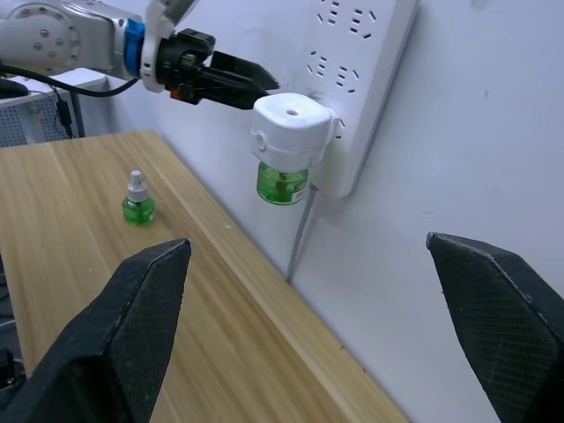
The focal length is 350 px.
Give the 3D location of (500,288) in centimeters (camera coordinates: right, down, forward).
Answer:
(4.5, 1.6, 7.0)

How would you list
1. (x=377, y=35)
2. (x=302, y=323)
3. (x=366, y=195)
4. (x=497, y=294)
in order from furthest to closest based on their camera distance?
1. (x=302, y=323)
2. (x=366, y=195)
3. (x=377, y=35)
4. (x=497, y=294)

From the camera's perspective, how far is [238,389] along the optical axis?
361 millimetres

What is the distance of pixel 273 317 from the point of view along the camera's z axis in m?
0.43

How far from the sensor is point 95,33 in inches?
11.10

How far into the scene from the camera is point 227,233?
1.768ft

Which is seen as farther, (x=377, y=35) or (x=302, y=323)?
(x=302, y=323)

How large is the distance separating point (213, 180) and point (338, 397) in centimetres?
40.9

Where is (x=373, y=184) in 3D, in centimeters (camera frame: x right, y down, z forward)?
(8.2, -2.4, 31.0)

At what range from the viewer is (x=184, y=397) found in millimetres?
345

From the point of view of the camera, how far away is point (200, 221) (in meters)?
0.55

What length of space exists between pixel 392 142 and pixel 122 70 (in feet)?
0.81

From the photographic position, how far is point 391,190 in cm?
29.7

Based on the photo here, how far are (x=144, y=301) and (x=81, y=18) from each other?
0.30 m

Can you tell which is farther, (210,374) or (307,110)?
(210,374)

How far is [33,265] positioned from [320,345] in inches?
14.70

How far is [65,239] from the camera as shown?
0.47 metres

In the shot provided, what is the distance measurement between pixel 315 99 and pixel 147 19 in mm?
159

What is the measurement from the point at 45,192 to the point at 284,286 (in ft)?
1.33

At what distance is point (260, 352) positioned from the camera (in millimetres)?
397

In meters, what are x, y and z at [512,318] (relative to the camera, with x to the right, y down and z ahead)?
(0.046, 0.021, 0.067)

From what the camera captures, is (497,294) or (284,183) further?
(284,183)

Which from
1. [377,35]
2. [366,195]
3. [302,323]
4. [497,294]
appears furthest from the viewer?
[302,323]
